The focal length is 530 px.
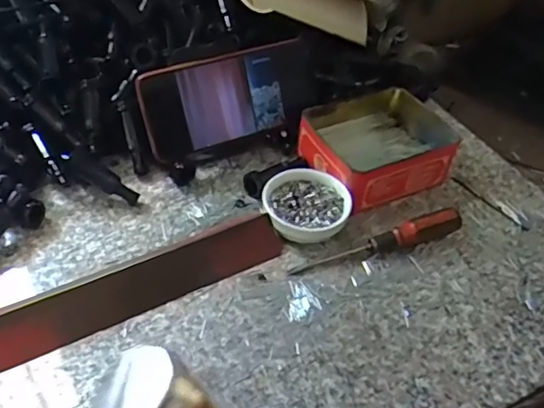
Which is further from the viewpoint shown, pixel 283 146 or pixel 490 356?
pixel 283 146

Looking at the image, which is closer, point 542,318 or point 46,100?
point 542,318

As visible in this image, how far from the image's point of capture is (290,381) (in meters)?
0.36

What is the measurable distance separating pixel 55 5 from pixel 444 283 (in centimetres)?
43.9

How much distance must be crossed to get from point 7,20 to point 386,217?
1.302ft

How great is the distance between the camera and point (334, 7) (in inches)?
25.35

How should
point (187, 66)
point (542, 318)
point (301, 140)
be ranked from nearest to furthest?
1. point (542, 318)
2. point (187, 66)
3. point (301, 140)

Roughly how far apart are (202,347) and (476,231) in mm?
265

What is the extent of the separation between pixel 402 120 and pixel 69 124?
33.1cm

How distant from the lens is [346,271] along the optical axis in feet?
1.40

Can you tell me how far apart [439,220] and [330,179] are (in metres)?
0.10

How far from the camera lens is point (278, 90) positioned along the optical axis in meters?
0.50

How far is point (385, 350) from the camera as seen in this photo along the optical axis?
0.38 m

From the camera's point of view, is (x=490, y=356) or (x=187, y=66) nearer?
(x=490, y=356)

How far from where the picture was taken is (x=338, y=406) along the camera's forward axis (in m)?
0.35

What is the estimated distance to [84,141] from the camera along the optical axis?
1.575 feet

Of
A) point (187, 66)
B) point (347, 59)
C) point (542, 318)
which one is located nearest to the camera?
point (542, 318)

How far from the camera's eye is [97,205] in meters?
0.46

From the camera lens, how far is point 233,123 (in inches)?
19.33

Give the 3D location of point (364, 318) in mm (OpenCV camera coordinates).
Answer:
(69, 86, 397)

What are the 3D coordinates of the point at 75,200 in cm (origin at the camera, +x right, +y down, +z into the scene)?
(-17.3, -0.3, 46.1)

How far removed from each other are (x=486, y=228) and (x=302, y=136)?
187 millimetres

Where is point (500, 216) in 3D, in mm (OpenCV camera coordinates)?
(210, 12, 490)
